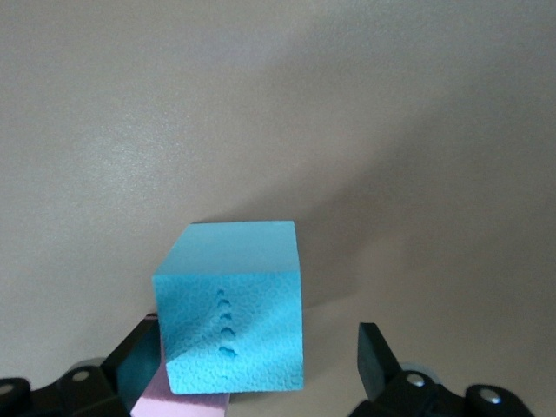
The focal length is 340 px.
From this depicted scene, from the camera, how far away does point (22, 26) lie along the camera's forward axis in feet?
0.529

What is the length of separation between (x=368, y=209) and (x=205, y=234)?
0.090 meters

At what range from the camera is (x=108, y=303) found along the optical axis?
204mm

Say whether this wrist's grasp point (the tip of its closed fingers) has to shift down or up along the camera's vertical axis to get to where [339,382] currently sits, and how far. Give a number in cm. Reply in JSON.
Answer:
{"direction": "down", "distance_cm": 5.1}

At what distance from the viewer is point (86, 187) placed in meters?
0.184

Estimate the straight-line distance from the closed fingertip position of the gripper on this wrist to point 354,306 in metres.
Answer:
0.069

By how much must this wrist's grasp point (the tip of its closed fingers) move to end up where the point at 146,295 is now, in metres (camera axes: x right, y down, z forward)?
(-0.071, -0.012, 0.039)

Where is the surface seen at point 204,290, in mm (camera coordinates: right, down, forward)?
(-30, 31, 132)

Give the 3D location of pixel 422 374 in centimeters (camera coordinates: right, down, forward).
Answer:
(4.5, 5.1, 10.6)

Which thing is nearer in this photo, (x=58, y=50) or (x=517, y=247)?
(x=58, y=50)

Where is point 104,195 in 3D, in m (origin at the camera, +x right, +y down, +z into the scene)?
(-0.097, -0.010, 0.185)

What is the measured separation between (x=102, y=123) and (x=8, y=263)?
10.4cm

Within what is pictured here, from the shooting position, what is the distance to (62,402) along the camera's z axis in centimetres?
9.4

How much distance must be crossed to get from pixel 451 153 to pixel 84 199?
0.202 metres

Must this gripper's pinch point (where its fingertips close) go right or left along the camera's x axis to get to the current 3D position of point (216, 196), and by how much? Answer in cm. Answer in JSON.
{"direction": "left", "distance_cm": 2.5}

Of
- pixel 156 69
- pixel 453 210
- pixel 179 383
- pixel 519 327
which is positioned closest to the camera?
pixel 179 383

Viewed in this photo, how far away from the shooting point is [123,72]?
6.58 inches

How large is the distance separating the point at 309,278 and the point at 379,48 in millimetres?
129

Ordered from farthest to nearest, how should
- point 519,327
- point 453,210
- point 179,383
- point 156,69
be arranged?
point 519,327 → point 453,210 → point 156,69 → point 179,383

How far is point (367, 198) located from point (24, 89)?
0.186m

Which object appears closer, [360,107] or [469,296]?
[360,107]

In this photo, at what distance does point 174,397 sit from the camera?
154 millimetres

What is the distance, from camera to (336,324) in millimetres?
209

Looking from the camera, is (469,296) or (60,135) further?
(469,296)

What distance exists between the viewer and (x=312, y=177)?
182 millimetres

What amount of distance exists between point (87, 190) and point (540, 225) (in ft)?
0.840

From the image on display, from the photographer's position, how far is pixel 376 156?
0.179m
